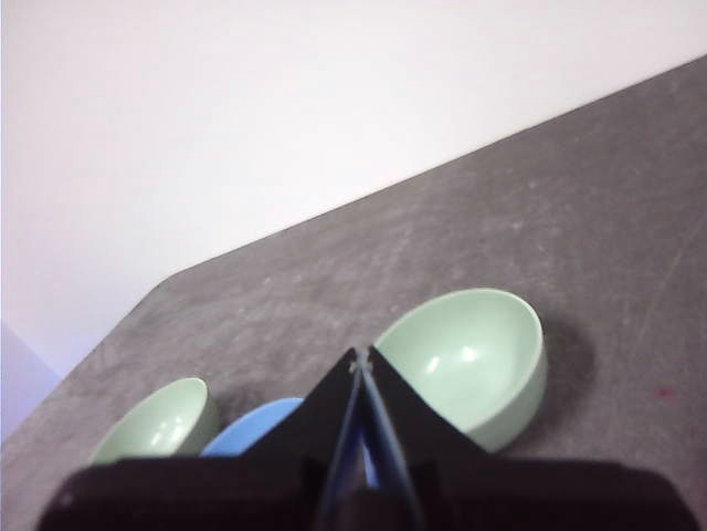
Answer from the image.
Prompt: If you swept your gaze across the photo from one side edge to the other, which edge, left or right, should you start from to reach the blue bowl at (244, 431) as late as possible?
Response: right

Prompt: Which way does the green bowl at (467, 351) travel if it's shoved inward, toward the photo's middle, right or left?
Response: left

